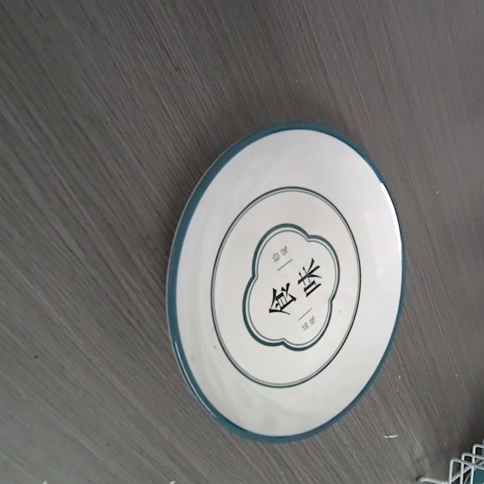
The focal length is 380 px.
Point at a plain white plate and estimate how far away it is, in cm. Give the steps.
Pixel: (287, 257)
Opposite edges: (285, 125), (285, 441)
Span in the image = 441 - 125 = 316 px
True span ≈ 18.9 cm
Depth = focal length · true span / span in the image = 380 · 18.9 / 316 = 22.7 cm
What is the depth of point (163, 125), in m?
0.205
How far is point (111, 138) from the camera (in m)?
0.190
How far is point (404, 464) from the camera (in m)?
0.392
